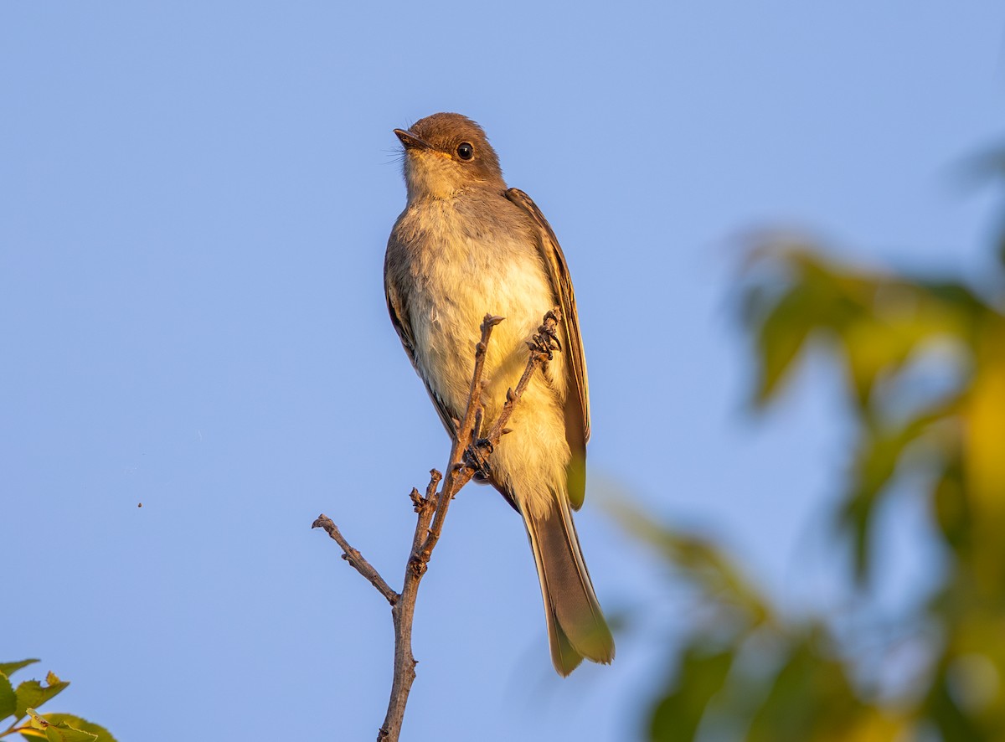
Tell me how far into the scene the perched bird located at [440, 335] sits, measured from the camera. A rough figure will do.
About 17in.
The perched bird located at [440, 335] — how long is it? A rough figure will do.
About 6in.
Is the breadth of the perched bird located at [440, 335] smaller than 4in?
Yes.
